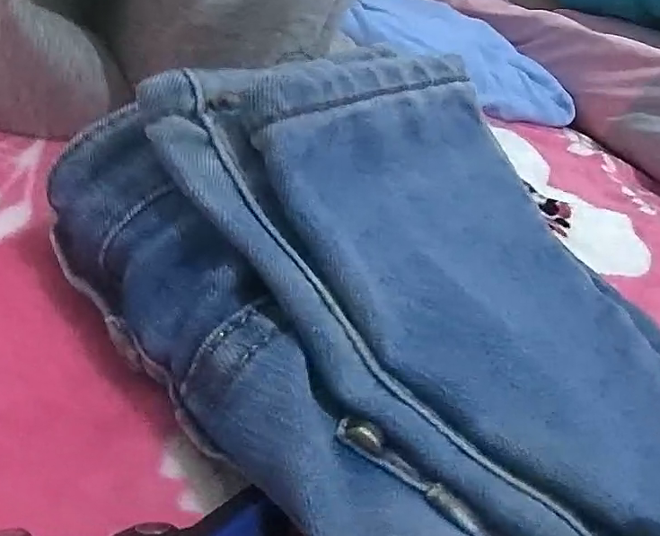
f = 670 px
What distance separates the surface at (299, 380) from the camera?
134 mm
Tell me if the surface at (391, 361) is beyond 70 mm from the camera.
Yes
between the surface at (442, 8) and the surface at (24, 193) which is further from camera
The surface at (442, 8)
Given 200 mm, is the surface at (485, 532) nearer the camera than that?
Yes
